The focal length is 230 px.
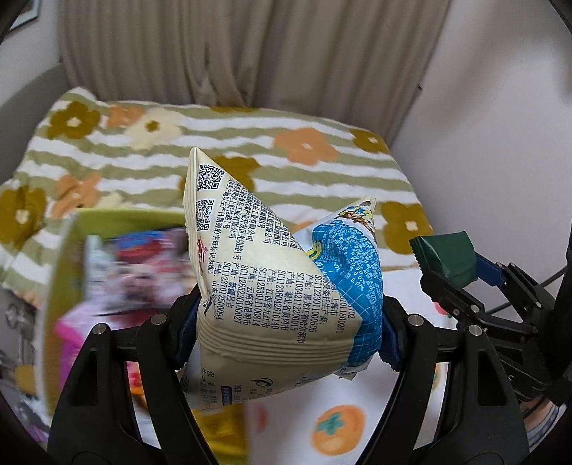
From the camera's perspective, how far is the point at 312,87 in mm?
1029

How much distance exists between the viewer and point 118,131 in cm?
71.9

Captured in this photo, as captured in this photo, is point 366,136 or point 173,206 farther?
point 366,136

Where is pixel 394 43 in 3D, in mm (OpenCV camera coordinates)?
(580, -985, 769)

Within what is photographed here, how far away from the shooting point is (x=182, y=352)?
0.065 m

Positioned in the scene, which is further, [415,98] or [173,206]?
[415,98]

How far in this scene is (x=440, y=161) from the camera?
2.869ft

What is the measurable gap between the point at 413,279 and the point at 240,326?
45.7 cm

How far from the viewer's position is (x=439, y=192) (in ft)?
2.924

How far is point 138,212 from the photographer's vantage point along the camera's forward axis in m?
0.243

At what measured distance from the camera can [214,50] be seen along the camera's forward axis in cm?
77.2

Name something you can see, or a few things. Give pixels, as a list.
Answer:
- green box [65, 285]
- white wall [506, 140]

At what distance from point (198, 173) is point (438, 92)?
1.285m

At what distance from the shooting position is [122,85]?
84.2 cm

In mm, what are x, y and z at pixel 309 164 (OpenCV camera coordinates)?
(91, -269, 856)

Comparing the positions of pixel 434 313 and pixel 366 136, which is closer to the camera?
pixel 434 313

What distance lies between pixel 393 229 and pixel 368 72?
0.920 meters

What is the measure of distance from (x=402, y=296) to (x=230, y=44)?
1.169 meters
